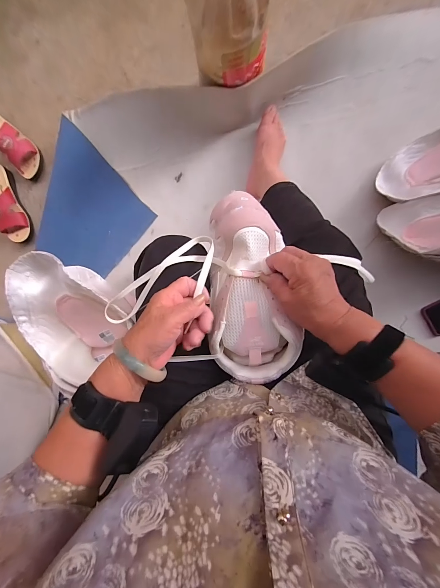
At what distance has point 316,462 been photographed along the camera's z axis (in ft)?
0.651

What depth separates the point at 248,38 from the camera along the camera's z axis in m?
0.513

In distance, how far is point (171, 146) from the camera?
0.734 metres

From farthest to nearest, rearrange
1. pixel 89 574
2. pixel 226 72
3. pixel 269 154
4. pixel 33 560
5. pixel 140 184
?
pixel 140 184, pixel 269 154, pixel 226 72, pixel 33 560, pixel 89 574

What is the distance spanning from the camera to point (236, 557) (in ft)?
0.495

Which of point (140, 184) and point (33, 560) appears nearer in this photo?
point (33, 560)

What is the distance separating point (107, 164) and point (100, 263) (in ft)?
0.874

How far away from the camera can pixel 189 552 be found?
151 mm

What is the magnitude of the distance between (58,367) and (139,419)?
26.7 cm

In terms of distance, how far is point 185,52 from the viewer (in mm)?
750

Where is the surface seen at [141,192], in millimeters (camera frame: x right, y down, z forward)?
(-227, -276, 763)

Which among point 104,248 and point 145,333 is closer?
point 145,333

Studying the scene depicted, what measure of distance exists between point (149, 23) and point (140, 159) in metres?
0.335

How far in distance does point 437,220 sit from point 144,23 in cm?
87.0

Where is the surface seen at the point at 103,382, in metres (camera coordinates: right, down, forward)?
(-0.118, 0.090, 0.253)

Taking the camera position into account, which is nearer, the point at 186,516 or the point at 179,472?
the point at 186,516

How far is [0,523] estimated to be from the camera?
19.8cm

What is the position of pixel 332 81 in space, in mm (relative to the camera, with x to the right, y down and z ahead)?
(256, -491, 704)

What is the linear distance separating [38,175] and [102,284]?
0.572 m

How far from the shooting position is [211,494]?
180 mm

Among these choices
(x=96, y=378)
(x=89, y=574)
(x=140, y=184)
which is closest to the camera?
(x=89, y=574)

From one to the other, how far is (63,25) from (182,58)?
0.347 meters

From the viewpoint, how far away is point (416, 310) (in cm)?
72.7
